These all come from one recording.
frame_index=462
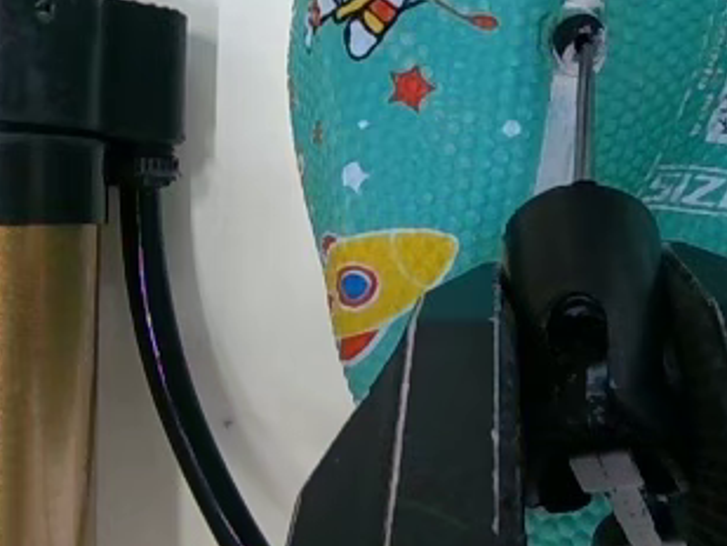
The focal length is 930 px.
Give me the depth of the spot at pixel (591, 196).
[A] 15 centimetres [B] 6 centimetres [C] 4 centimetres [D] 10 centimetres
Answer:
D
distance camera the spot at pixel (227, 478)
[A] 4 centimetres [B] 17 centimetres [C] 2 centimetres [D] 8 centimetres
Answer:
B
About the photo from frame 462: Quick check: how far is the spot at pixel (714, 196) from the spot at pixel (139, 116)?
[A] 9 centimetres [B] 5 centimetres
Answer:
A
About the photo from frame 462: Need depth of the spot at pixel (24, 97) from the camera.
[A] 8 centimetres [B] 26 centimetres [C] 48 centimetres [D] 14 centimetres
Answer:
D
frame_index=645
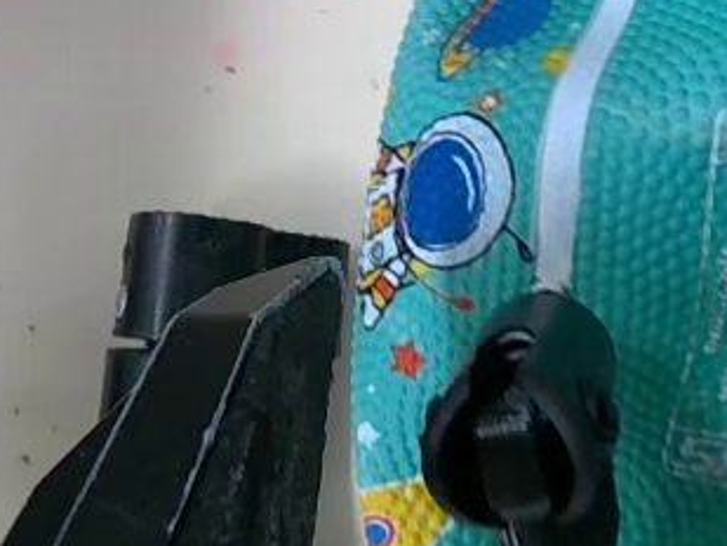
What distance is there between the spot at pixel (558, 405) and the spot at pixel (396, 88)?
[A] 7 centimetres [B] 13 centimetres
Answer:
A
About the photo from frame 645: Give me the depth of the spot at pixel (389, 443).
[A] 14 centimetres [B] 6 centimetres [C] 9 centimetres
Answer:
A
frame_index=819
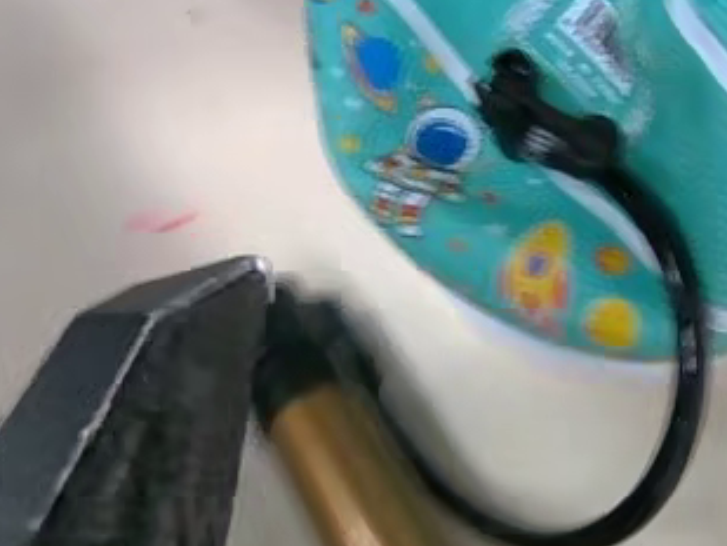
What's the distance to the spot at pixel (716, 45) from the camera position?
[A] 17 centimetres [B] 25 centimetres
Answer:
A
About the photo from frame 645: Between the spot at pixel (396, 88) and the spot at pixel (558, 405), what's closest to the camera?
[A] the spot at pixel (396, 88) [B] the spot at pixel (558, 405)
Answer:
B
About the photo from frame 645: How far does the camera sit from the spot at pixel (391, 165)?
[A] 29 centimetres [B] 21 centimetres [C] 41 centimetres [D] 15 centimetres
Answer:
D
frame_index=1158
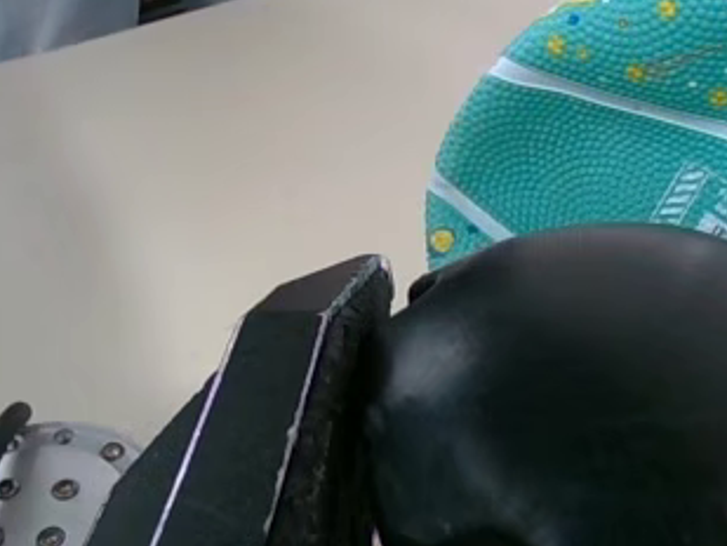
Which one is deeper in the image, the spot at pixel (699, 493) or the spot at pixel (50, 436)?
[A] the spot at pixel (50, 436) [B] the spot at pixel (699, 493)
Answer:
A
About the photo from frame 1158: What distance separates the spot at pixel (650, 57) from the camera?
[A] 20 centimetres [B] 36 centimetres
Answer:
A
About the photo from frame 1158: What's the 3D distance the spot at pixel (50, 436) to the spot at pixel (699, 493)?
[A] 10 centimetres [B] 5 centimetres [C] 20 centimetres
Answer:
C
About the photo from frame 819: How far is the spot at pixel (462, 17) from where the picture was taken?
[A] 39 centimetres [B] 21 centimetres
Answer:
B
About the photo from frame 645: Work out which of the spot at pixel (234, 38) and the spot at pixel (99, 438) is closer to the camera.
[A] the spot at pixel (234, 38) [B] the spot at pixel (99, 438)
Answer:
B
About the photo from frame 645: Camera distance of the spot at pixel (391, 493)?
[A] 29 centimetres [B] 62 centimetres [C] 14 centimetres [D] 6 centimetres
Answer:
C
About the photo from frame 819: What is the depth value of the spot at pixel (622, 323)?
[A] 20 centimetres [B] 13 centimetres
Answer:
A
